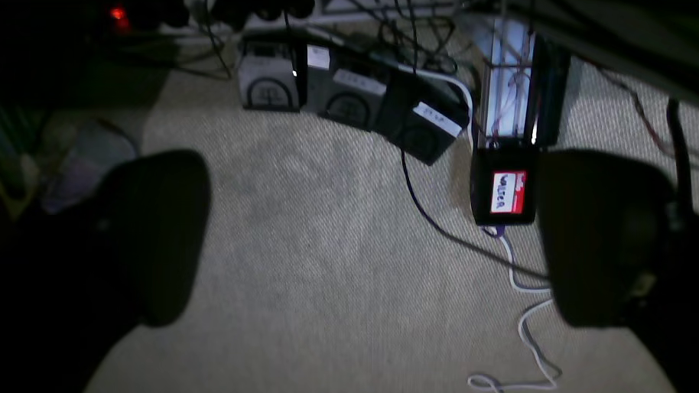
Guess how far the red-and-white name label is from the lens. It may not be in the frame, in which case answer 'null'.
626 mm
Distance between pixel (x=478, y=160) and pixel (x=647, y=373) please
782 mm
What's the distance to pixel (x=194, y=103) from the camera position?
722 mm
